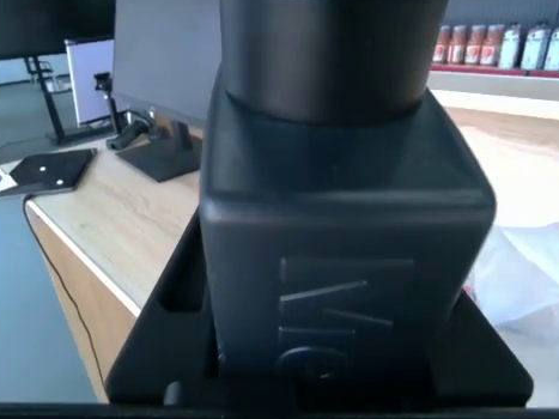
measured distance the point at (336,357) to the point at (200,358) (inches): 1
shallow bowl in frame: false
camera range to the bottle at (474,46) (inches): 73
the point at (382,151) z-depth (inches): 2
